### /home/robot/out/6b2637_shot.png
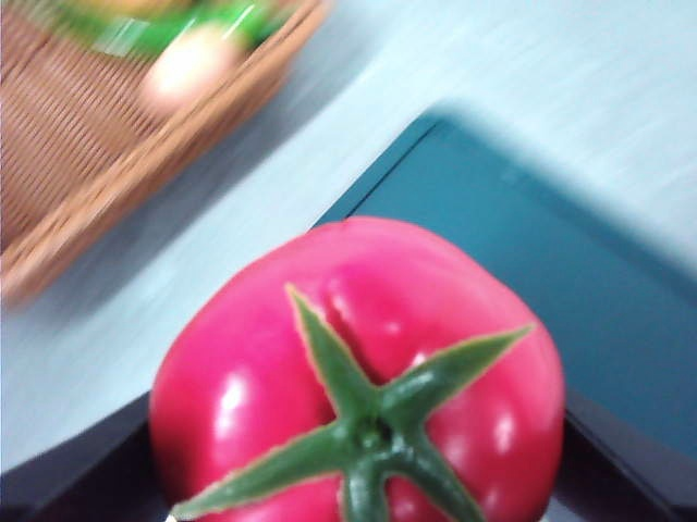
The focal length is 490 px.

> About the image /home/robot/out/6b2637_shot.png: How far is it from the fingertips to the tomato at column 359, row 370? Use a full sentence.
From the fingertips, the distance to the tomato at column 359, row 370 comes to 1.8 inches.
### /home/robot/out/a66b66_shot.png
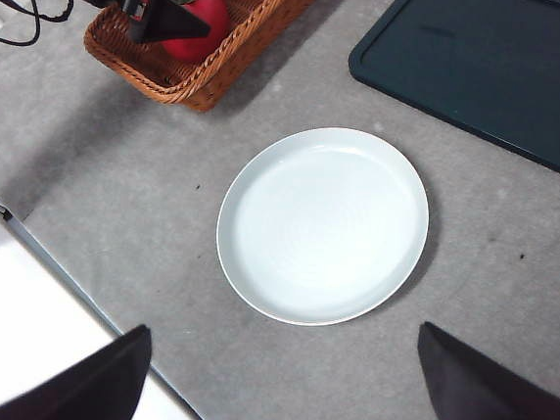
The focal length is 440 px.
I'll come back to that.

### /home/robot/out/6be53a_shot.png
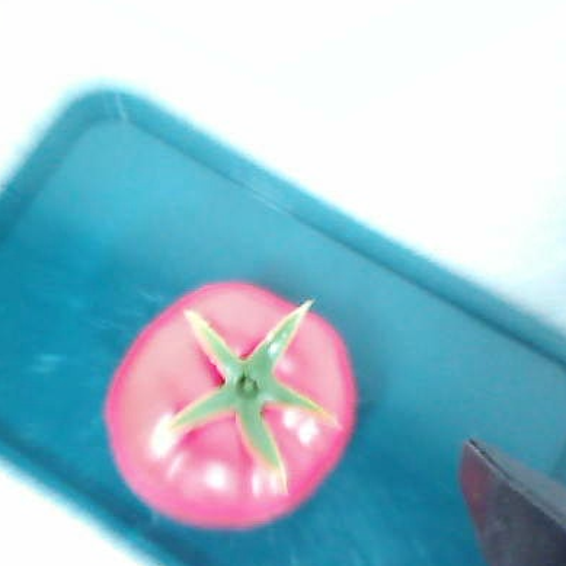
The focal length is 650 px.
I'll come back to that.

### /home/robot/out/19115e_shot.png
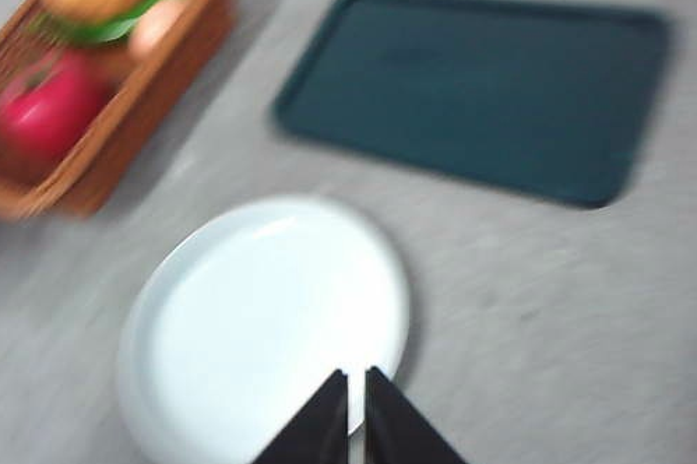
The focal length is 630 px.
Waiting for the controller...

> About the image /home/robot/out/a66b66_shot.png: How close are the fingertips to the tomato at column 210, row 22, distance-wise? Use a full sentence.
The tomato at column 210, row 22 lies roughly 17.0 inches from the fingertips.
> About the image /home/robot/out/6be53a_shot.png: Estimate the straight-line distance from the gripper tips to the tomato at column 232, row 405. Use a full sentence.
The tomato at column 232, row 405 lies roughly 2.7 inches from the fingertips.
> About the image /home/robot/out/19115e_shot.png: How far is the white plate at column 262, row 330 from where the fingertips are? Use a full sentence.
The straight-line distance between the gripper tips and the white plate at column 262, row 330 is 11.4 inches.
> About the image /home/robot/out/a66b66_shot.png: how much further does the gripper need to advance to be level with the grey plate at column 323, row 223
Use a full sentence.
The remaining forward travel before the fingers are even with the grey plate at column 323, row 223 is 10.4 inches.
